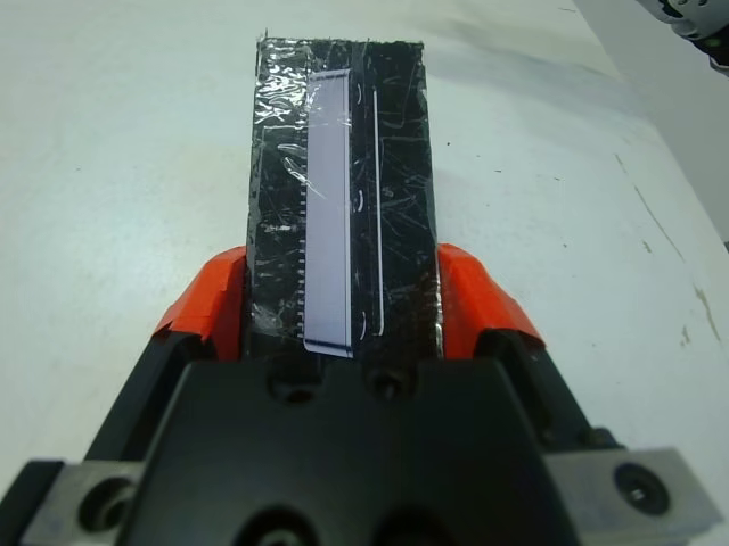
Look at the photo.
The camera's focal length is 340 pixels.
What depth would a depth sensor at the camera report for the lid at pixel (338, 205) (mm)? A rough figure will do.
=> 112 mm.
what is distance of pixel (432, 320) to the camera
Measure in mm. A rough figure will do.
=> 104 mm.
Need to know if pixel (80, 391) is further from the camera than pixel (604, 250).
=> No.
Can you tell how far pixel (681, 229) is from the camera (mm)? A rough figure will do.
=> 187 mm.
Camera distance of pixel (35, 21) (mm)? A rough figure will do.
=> 195 mm.
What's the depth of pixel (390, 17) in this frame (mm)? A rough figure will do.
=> 259 mm.
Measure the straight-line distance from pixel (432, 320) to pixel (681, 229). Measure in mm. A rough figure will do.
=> 187 mm.
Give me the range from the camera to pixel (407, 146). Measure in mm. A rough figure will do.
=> 117 mm.
